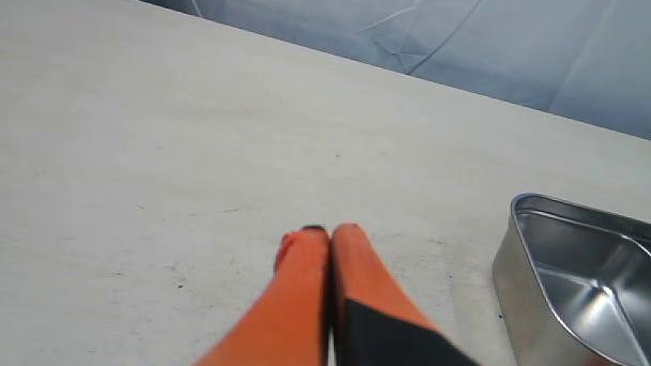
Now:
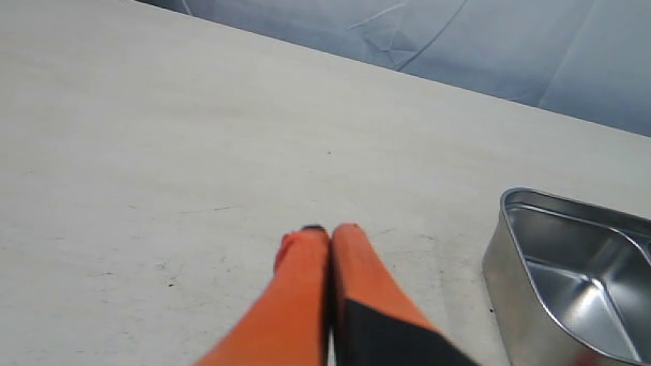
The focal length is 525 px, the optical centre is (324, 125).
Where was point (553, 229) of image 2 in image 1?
[563, 235]
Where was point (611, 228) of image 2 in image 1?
[623, 235]
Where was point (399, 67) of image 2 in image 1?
[409, 71]
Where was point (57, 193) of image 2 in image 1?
[68, 193]
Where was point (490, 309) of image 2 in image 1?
[500, 315]
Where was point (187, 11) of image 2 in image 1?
[198, 13]
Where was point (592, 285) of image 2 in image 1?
[602, 292]
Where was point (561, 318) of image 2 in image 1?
[571, 325]
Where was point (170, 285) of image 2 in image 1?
[180, 286]
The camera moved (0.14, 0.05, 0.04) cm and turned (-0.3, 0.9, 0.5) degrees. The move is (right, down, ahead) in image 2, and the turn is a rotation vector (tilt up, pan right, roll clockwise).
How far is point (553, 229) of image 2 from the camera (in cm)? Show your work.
Match in image 1: (563, 235)
Lens distortion: small
Corrected for the turn = (563, 235) rotated by (0.3, -0.9, -0.5) degrees = (554, 229)
Shift in x = 554 − 553 = 1 px, too small to triangulate
Depth by eye ≈ 42.6 cm
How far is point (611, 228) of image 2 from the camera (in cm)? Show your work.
Match in image 1: (623, 235)
Lens distortion: small
Corrected for the turn = (623, 235) rotated by (0.3, -0.9, -0.5) degrees = (613, 229)
Shift in x = 613 − 611 = 2 px, too small to triangulate
Depth by eye ≈ 42.5 cm
